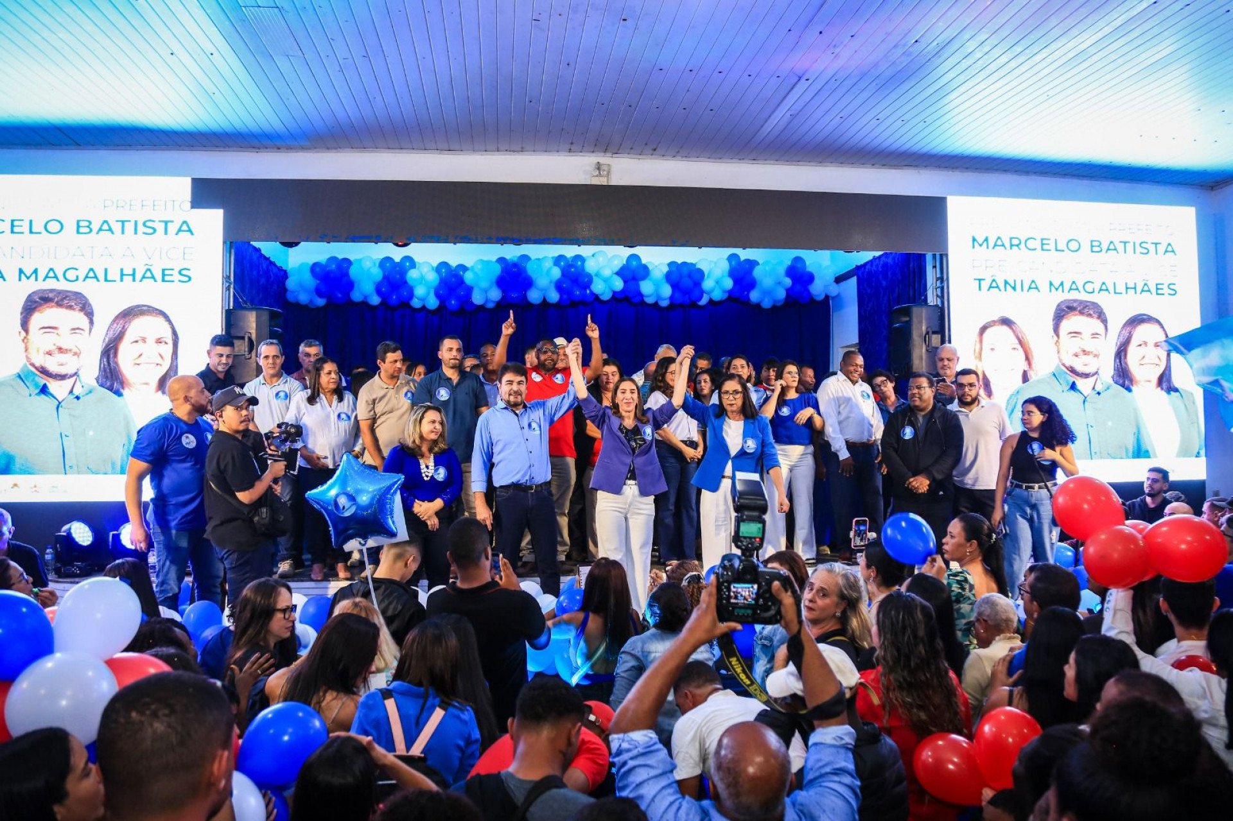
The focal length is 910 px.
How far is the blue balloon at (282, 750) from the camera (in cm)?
199.8
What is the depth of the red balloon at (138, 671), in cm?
220.7
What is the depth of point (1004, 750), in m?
2.221
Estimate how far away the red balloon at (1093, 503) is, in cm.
369.9
